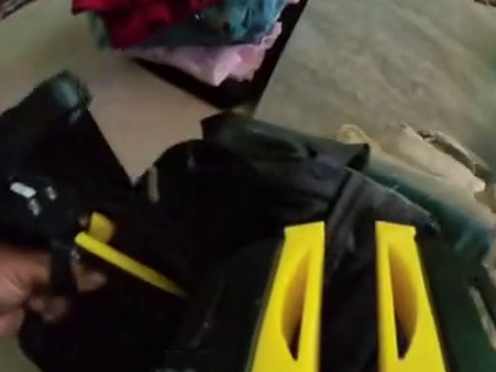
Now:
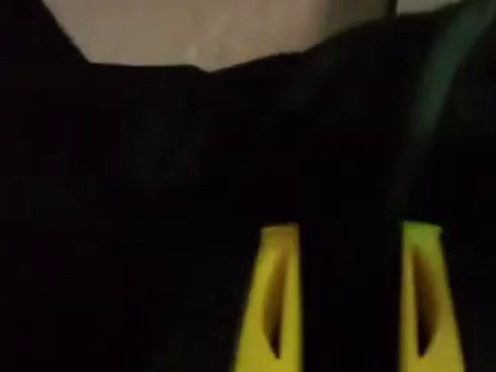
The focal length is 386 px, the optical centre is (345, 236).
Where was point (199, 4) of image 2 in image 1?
[169, 137]
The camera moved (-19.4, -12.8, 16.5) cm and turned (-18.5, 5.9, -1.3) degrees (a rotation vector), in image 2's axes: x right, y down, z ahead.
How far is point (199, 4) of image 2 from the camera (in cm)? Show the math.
In image 1: (169, 137)
Lens distortion: too large to triangulate
Estimated depth ≈ 27.5 cm
